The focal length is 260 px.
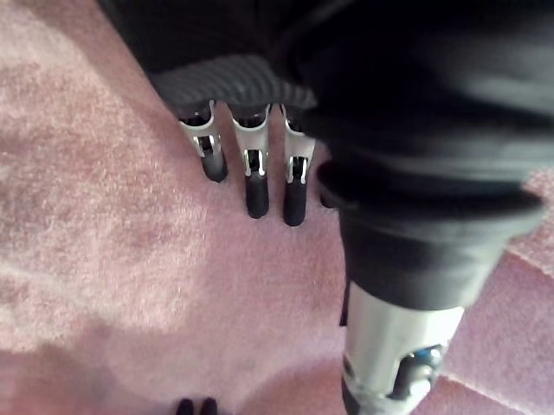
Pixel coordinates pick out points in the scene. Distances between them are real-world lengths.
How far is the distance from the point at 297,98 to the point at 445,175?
0.038 metres

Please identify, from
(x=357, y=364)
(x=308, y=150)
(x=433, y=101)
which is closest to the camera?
(x=433, y=101)

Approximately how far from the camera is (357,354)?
0.062 meters

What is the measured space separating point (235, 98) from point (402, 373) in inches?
3.17

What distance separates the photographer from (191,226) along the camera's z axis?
18.0cm

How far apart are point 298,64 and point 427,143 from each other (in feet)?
0.103

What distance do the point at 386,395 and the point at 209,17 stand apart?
0.090 m

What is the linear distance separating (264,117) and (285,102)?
6.1 centimetres

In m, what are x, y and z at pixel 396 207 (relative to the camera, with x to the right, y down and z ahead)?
(0.021, -0.002, 0.049)

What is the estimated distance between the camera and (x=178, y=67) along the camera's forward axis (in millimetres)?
63

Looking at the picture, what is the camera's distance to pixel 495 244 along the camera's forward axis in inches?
2.11

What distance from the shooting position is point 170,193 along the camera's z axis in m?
0.178

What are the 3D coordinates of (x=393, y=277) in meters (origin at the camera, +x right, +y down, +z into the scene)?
(0.021, 0.012, 0.050)

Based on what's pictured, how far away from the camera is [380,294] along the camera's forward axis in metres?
0.052

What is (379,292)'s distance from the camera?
0.052 m

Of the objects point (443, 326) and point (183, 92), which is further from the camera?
point (183, 92)

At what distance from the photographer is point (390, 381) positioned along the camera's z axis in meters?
0.060

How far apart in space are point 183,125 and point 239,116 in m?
0.029

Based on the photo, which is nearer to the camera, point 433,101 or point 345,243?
point 433,101

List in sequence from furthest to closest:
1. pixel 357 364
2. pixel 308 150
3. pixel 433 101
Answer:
pixel 308 150 → pixel 357 364 → pixel 433 101

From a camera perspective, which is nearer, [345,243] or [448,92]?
[448,92]

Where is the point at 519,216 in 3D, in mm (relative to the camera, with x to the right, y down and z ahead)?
(44, 0, 49)

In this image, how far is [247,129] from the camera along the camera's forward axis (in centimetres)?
13.7
